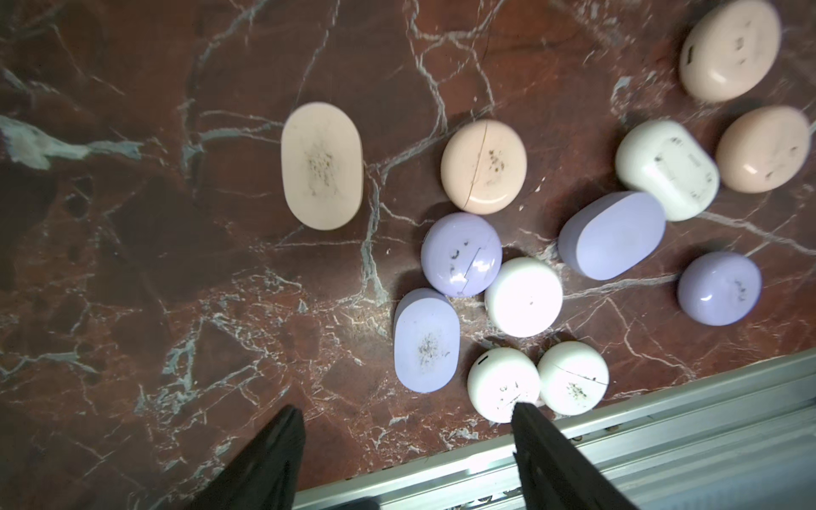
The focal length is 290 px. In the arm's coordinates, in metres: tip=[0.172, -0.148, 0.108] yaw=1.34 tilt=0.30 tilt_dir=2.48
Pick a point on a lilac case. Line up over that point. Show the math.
Lilac case: pixel (610, 236)
Spot straight below the gripper: (390, 311)
Offset right in the image ~ 0.132 m
Offset up in the image ~ 0.043 m
Image right, in the arm's axes = (cos(yaw), sin(yaw)) = (cos(1.34), sin(1.34)) = (0.229, 0.973)
Image up, in the arm's axes = (-sin(yaw), cos(yaw)) = (-0.973, 0.229)
Move = offset right * image right + offset up * image up = 0.132 * (0.229, 0.973) + 0.043 * (-0.973, 0.229) = (-0.012, 0.138) m
New position = tip + move = (0.172, -0.148) + (-0.012, 0.138) = (0.160, -0.010) m
Distance to move = sqrt((-0.012)**2 + 0.138**2) = 0.139 m
Lined up before the move (within 0.02 m)? 0.139 >= 0.02, so no
